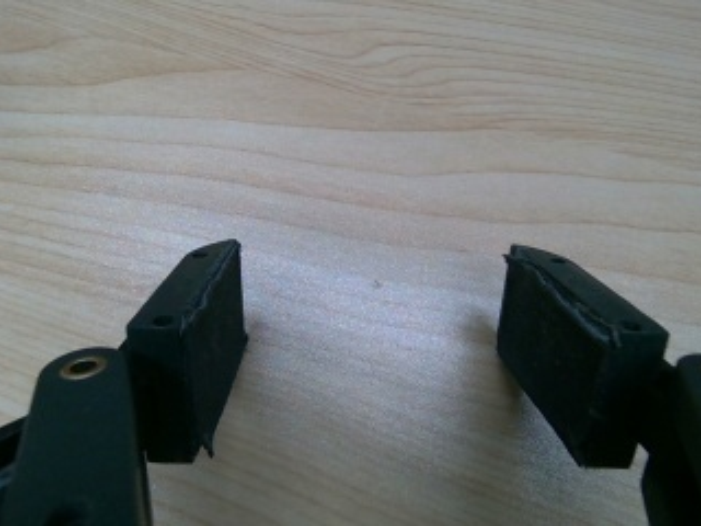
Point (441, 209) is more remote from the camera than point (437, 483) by 3.2 centimeters.
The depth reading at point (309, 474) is 9.3 centimeters.
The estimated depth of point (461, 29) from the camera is 16.2 centimeters.
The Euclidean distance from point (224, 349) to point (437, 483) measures 4.9 centimeters.
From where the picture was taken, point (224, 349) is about 8.5 centimeters away.
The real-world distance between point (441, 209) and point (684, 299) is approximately 6.1 centimeters.
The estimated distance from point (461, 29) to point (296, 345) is 12.3 centimeters.
